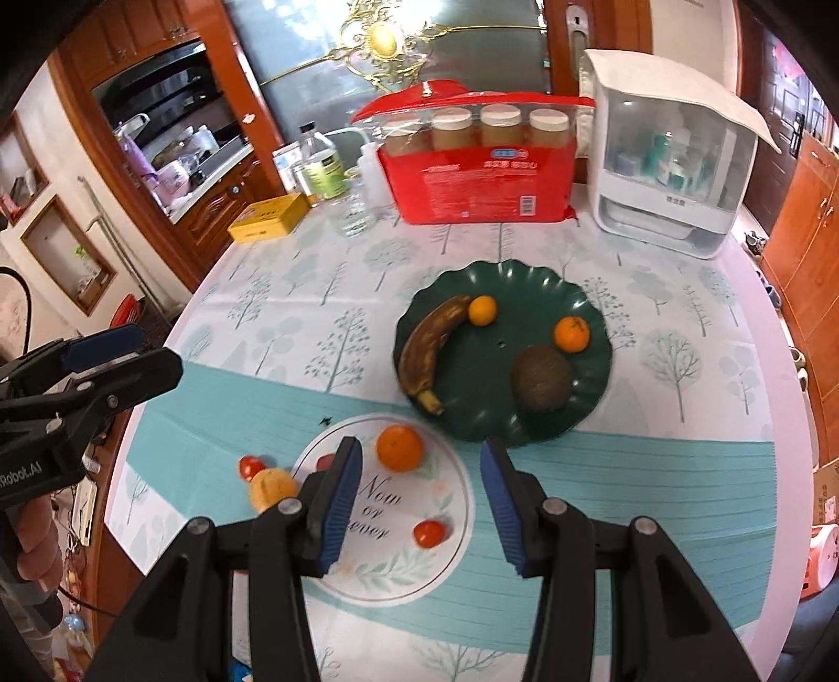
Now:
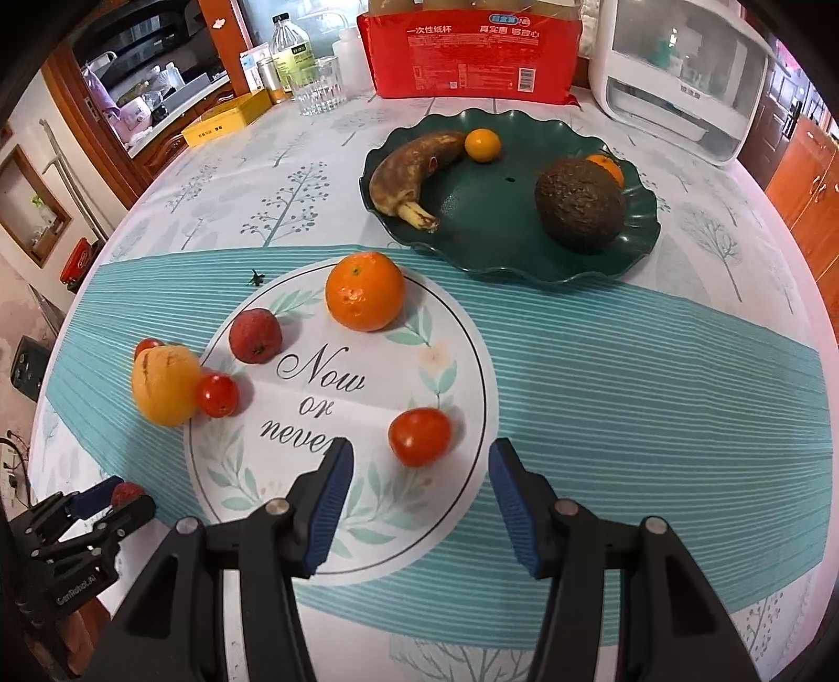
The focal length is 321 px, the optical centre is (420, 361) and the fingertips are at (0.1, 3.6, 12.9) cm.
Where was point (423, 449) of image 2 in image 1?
[430, 540]
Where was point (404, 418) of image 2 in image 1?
[421, 526]
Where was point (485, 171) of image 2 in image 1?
[484, 334]
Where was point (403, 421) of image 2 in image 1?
[420, 527]
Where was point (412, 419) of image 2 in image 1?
[425, 526]
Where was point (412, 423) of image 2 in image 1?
[425, 528]
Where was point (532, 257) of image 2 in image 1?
[506, 421]
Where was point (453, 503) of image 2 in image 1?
[447, 566]
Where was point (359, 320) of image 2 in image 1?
[396, 466]
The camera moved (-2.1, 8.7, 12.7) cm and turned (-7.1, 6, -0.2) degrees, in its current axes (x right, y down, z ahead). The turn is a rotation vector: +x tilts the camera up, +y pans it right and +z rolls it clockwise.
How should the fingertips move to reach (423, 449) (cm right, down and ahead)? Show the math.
Match in image 1: (430, 540)
Lens distortion: too large to triangulate
Estimated depth ≈ 13.7 cm
Right of the camera = (x - centre x) · depth / focal length = (423 - 420) · 13.7 / 321 = 0.1 cm
Down from the camera = (y - centre y) · depth / focal length = (449 - 361) · 13.7 / 321 = 3.8 cm
From the fingertips = (right, down, depth) - fingertips = (0.1, 3.8, 13.7) - (0.1, 3.6, 12.9) = (0.0, 0.2, 0.8) cm
If I closed now, would that point be between the fingertips? maybe
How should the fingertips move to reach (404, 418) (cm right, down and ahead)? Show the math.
Match in image 1: (421, 526)
Lens distortion: too large to triangulate
Estimated depth ≈ 14.3 cm
Right of the camera = (x - centre x) · depth / focal length = (404 - 420) · 14.3 / 321 = -0.7 cm
Down from the camera = (y - centre y) · depth / focal length = (418 - 361) · 14.3 / 321 = 2.5 cm
From the fingertips = (right, down, depth) - fingertips = (-0.7, 2.5, 14.3) - (0.1, 3.6, 12.9) = (-0.8, -1.1, 1.4) cm
If I closed now, would that point be between the fingertips? no
